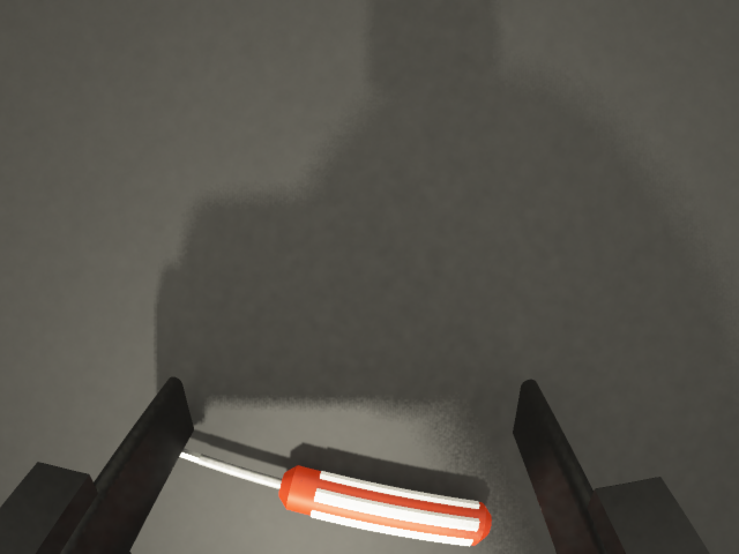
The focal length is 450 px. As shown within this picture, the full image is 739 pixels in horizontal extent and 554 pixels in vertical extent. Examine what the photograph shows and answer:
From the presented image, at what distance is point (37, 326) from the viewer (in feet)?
0.41

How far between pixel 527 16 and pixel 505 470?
15.0 cm

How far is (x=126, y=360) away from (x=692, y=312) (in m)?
0.19

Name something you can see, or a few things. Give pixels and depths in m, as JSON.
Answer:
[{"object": "screwdriver", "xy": [368, 503], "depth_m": 0.109}]

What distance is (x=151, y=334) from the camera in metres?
0.12

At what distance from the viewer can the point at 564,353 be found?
0.408 ft

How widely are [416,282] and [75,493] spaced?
0.327ft

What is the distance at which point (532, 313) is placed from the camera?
0.411 feet

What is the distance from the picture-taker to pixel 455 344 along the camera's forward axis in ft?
0.41

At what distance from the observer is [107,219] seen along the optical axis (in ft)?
0.42

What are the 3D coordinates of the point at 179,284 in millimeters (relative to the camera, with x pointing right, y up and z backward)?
(-57, -2, -126)

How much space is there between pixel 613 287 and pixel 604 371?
26 mm

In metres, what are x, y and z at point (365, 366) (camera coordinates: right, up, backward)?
(-0.001, -0.025, -0.125)

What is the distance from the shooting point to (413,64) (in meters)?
0.13

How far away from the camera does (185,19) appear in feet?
0.43
